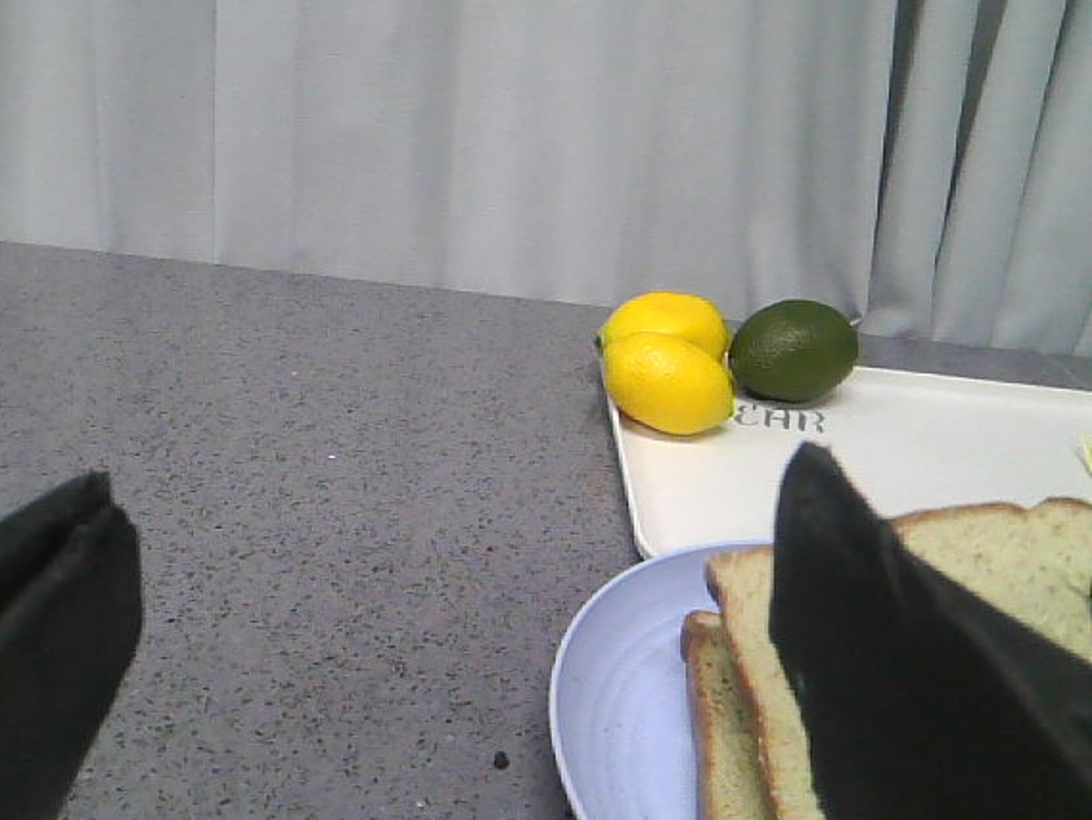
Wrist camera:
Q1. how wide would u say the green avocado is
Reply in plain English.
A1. Just about 80 mm.

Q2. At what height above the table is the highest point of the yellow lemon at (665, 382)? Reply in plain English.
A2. It reaches 54 mm.

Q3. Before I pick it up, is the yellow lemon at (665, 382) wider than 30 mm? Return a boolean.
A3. True

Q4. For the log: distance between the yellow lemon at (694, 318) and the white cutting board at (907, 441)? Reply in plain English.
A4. I get 154 mm.

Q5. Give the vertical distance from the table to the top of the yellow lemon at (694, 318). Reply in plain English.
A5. Its top is 61 mm up.

